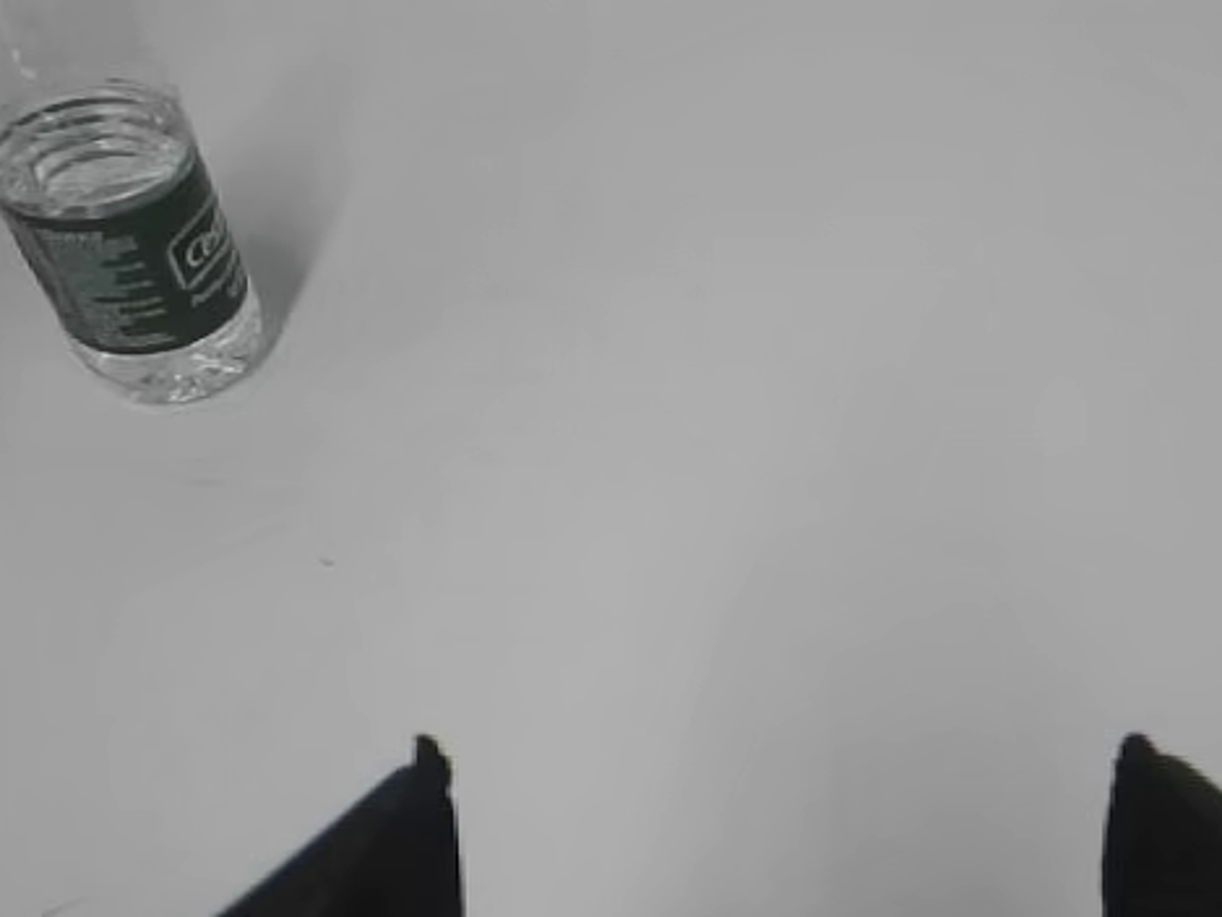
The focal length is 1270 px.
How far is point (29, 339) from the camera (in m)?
0.438
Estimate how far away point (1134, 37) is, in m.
0.586
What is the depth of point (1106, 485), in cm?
43.3
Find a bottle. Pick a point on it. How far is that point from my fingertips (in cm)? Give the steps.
Where the fingertips would meet: at (786, 846), depth ~ 12.1 cm
Bottle: at (71, 118), depth ~ 34.9 cm
Forward = object depth - fingertip depth = 34.9 - 12.1 = 22.8 cm
Right of the fingertips ~ -19.6 cm
Down from the fingertips ~ -15.0 cm
Distance = sqrt(forward**2 + right**2 + down**2) = sqrt(22.8**2 + (-19.6)**2 + (-15.0)**2) = 33.6 cm
